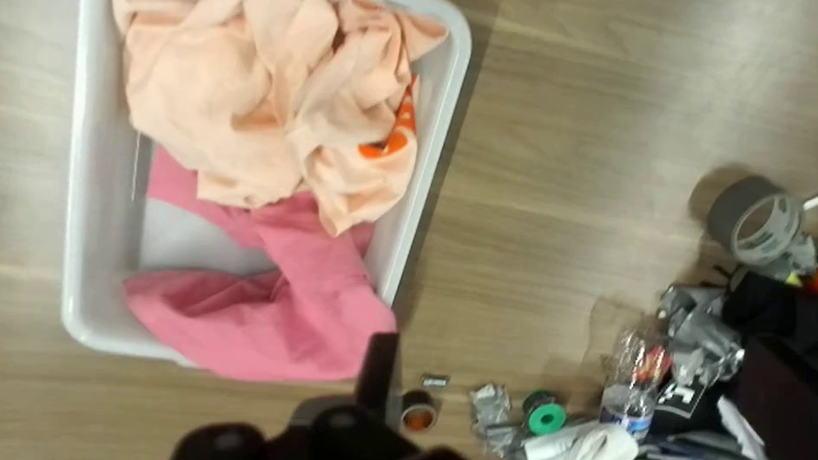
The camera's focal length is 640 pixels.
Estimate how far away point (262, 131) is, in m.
0.51
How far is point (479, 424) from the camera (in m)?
0.82
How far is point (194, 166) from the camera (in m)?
0.54
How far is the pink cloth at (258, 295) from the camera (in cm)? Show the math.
Actual size ≈ 17.2 cm
Opposite edges: (233, 378), (288, 199)
Size in the image = √((288 − 233)² + (378 − 199)²) = 187 px
Depth = focal length × actual size ÷ size in the image = 640 × 17.2 ÷ 187 = 58.9 cm
